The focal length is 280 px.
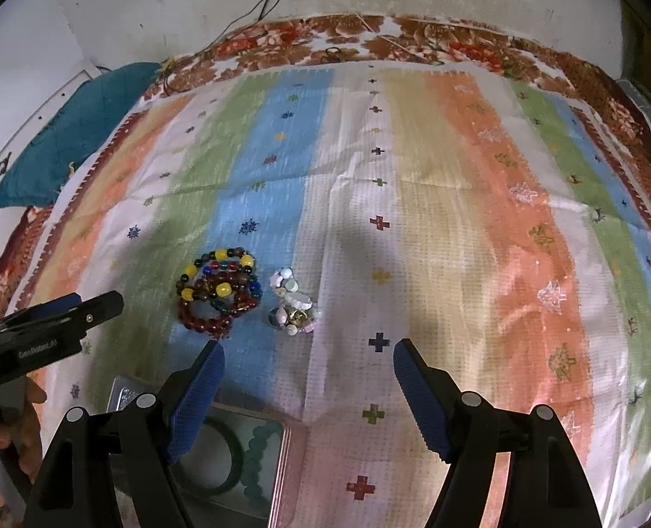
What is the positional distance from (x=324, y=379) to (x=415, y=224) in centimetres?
16.8

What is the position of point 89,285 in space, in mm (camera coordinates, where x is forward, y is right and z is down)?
(281, -329, 26)

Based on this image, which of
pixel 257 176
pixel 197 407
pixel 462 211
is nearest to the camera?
pixel 197 407

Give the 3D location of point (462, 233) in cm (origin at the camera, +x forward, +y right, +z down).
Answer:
(25.0, 13.6, -3.1)

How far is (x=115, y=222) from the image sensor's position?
1.113 ft

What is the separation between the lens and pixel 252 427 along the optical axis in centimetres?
18.0

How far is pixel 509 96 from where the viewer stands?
15.54 inches

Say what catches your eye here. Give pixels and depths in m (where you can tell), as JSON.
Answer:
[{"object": "tin", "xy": [276, 485], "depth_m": 0.113}, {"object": "beaded bracelets", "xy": [219, 292]}, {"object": "striped bedspread", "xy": [404, 198], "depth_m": 0.277}]

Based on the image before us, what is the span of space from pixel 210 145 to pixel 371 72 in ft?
1.159

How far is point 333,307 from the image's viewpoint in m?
0.231

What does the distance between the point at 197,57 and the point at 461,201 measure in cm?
92.2

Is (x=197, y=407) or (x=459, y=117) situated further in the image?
(x=459, y=117)

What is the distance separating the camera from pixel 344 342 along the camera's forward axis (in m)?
0.214

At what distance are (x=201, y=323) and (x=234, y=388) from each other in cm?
7.0

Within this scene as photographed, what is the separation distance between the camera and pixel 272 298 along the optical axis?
247 mm

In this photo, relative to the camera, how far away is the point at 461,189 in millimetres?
277

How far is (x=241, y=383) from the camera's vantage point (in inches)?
8.25

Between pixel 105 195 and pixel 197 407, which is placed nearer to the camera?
pixel 197 407
